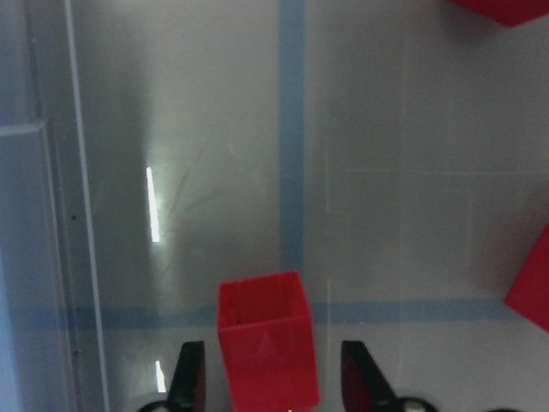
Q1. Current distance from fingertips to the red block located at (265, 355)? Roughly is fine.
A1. Roughly 1 centimeter.

